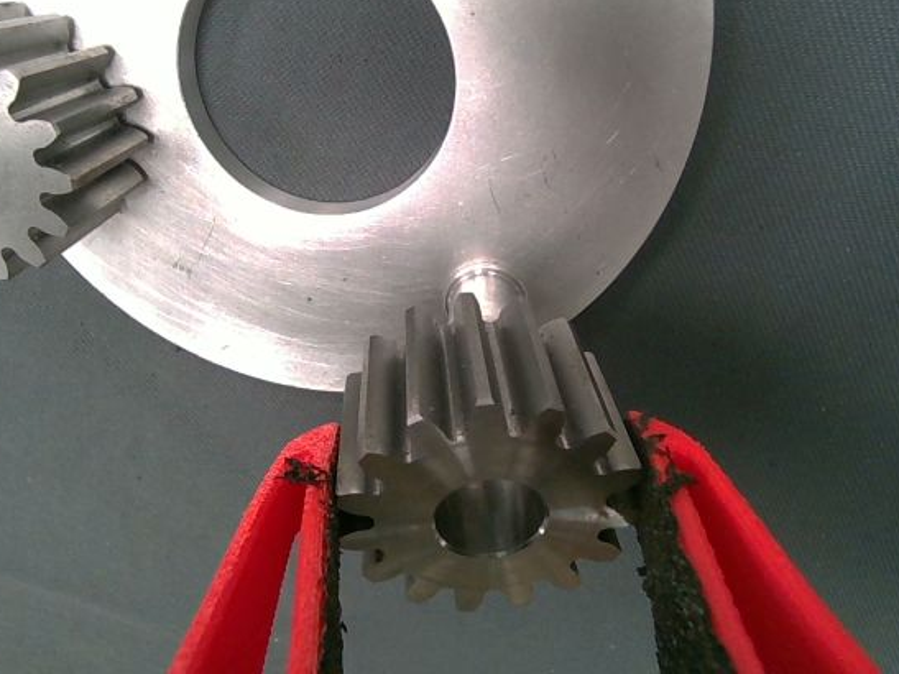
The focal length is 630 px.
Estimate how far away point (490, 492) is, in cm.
9.1
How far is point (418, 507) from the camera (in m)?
0.08
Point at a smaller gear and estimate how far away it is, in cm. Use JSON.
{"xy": [15, 143], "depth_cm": 9.4}
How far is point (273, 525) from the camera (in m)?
0.07
